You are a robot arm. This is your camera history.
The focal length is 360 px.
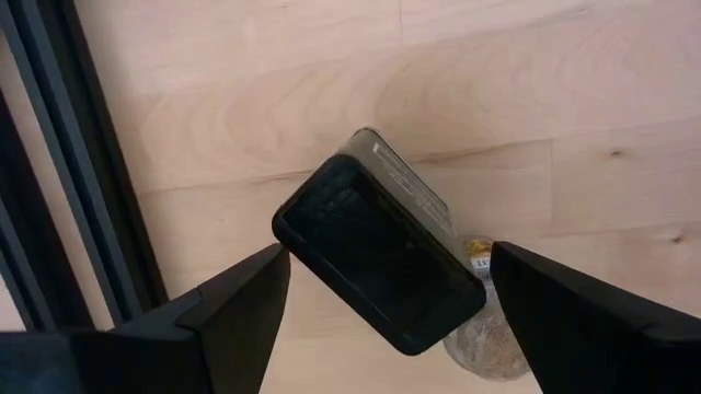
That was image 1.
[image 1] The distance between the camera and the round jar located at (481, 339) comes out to 12.2 centimetres.
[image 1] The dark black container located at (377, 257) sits 9.1 centimetres from the camera.
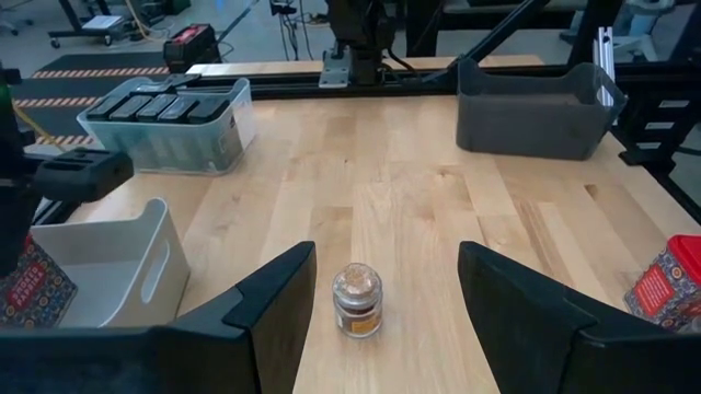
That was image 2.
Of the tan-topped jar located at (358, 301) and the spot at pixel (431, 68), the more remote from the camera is the spot at pixel (431, 68).
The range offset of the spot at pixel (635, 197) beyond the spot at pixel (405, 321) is 10.1 centimetres.
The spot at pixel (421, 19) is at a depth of 80.9 centimetres.
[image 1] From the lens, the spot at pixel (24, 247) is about 17.5 centimetres away.
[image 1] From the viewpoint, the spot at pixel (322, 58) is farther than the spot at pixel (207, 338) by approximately 9.4 centimetres.
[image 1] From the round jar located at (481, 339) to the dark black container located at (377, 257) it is 6.0 centimetres.
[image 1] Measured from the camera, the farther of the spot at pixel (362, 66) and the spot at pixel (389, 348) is the spot at pixel (389, 348).
